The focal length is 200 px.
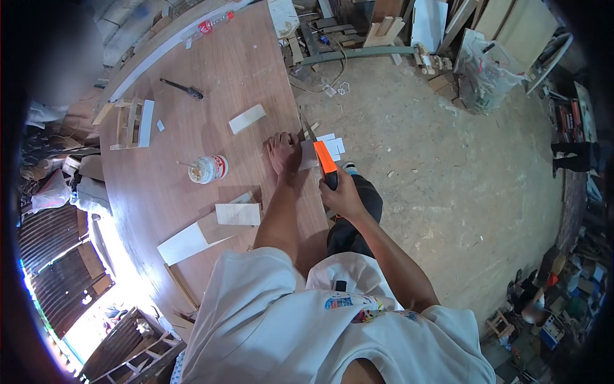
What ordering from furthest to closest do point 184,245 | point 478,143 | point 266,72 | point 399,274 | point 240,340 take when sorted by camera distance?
point 478,143 → point 184,245 → point 266,72 → point 399,274 → point 240,340

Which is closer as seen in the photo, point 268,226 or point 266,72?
point 268,226

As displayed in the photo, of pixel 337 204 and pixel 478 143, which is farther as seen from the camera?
pixel 478 143

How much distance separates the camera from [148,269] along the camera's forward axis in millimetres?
731

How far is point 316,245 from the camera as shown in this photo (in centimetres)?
64.2

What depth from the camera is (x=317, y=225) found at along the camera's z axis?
625mm

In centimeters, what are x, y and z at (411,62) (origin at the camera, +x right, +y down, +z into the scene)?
(70.7, -102.3, 109.6)

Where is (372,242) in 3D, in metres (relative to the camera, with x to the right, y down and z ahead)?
(0.111, 0.088, 0.379)

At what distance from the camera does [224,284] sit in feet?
0.701

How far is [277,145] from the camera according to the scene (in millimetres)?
519

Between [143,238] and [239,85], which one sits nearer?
[239,85]

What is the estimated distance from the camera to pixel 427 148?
1279mm

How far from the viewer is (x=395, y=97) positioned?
1.191m

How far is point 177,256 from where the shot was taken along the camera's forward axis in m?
0.672

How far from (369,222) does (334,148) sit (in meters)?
0.267

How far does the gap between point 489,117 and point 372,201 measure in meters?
1.562

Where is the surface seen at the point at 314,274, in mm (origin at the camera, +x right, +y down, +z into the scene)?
(-8, 199, 492)

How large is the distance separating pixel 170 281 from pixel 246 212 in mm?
672

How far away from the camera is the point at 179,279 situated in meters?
0.721

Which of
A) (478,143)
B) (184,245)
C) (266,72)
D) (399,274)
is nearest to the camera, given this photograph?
(399,274)

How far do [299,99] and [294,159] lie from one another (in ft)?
3.048

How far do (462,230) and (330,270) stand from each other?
1617 mm

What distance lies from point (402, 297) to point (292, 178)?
38.9 cm
